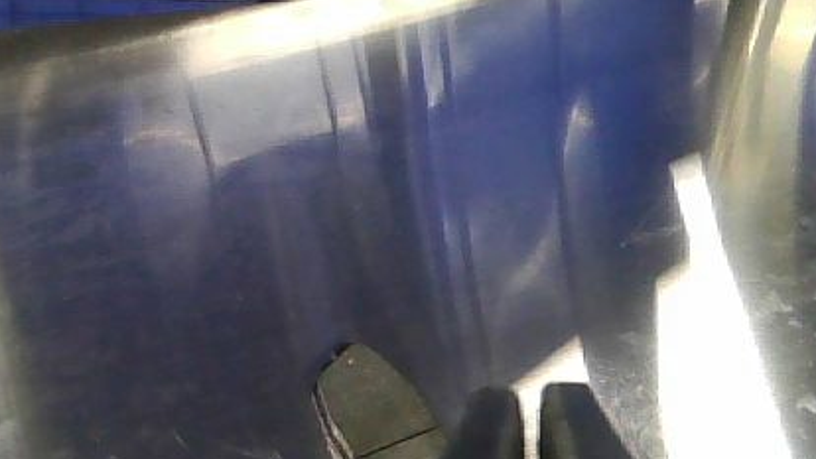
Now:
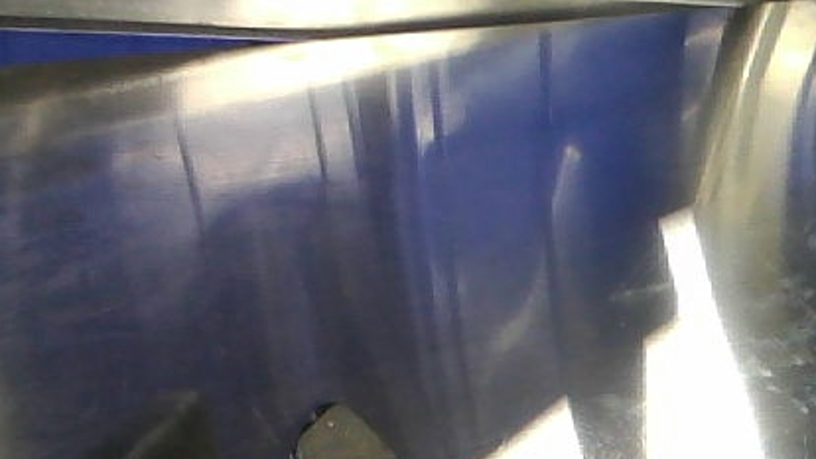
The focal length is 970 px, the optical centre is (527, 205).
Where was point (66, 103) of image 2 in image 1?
[75, 61]
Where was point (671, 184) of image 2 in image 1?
[683, 129]
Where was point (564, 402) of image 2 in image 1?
[578, 341]
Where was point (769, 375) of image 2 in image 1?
[790, 310]
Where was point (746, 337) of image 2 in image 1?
[765, 274]
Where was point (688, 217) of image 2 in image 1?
[699, 162]
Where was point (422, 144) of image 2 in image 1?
[433, 95]
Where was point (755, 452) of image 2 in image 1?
[776, 384]
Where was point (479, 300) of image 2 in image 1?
[494, 243]
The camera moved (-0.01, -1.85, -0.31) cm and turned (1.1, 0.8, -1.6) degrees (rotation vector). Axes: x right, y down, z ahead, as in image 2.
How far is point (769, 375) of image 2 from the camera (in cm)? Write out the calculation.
In image 1: (790, 310)
Lens distortion: small
With the camera's turn undone = (790, 310) rotated by (-1.1, -0.8, 1.6) degrees = (773, 336)
Shift in y = 336 - 375 = -39 px
Pixels from centre = 336 - 205 = 131 px
Depth = (focal length × move down - pixels from centre × move ahead) / shift = (970 × (-1.85) - 131 × (-0.31)) / (-39) = (-1794.5 - (-40.61)) / (-39) = -1753.89 / (-39) = 45.0 cm
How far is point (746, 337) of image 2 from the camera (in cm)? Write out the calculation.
In image 1: (765, 274)
Lens distortion: small
With the camera's turn undone = (765, 274) rotated by (-1.1, -0.8, 1.6) degrees = (749, 299)
Shift in y = 299 - 337 = -38 px
Pixels from centre = 299 - 205 = 94 px
Depth = (focal length × move down - pixels from centre × move ahead) / shift = (970 × (-1.85) - 94 × (-0.31)) / (-38) = (-1794.5 - (-29.14)) / (-38) = -1765.36 / (-38) = 46.5 cm
